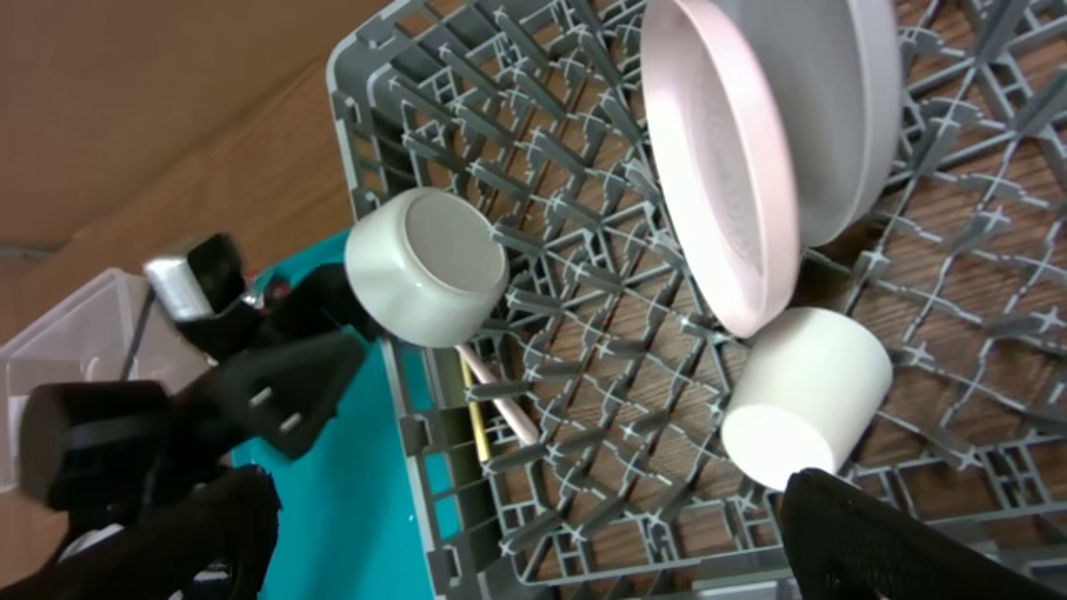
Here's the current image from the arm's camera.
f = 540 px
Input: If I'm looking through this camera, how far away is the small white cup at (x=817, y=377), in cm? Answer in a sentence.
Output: The small white cup at (x=817, y=377) has a depth from the camera of 27.5 cm.
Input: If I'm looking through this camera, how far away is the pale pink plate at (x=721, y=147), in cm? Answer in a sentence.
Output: The pale pink plate at (x=721, y=147) has a depth from the camera of 34.1 cm.
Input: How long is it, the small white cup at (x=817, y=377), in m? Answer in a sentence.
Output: The longest side of the small white cup at (x=817, y=377) is approximately 0.102 m.
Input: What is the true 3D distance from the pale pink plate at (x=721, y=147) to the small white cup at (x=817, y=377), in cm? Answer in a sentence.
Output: As the crow flies, the pale pink plate at (x=721, y=147) to the small white cup at (x=817, y=377) is 15.3 cm.
